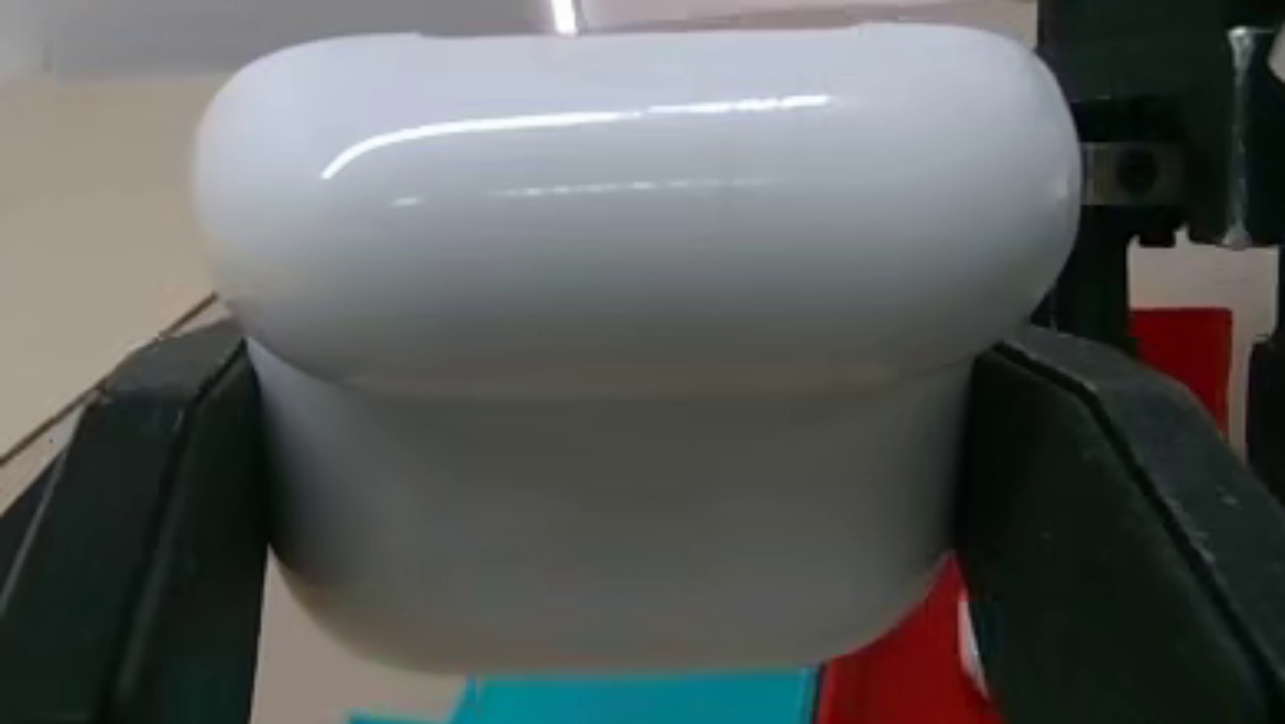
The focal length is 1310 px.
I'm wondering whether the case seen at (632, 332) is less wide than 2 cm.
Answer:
No
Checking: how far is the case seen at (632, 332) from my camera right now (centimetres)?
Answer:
About 7.6 cm
